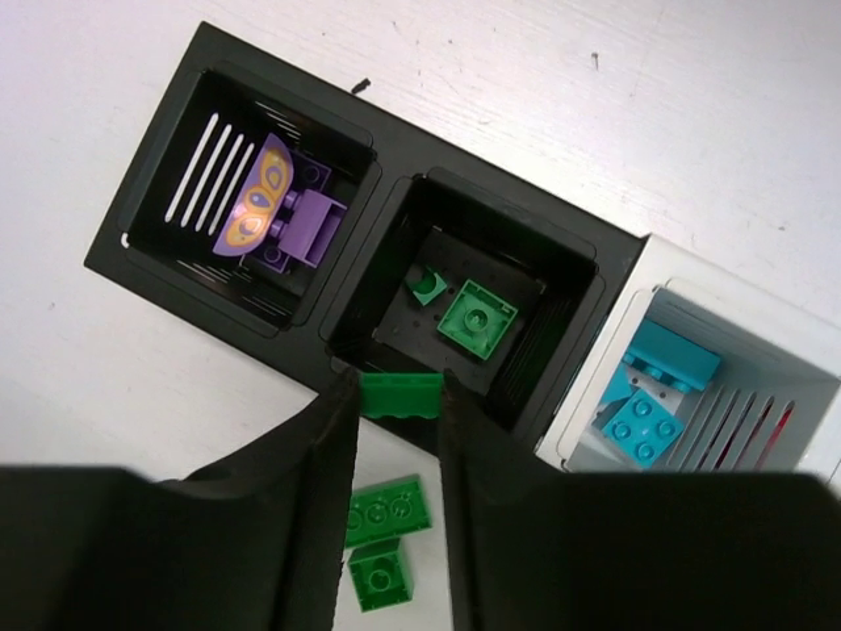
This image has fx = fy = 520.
Question: quick one: does the square green brick located at (477, 318) have to move left or right to line up with the gripper? Format: JSON
Answer: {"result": "left"}

Question: Is the end effector positioned to the right of the long green plastic brick located at (389, 509)? Format: JSON
Answer: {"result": true}

Question: Quick one: is the small green brick located at (381, 575) right or left of the gripper in the frame? Format: JSON
Answer: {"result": "left"}

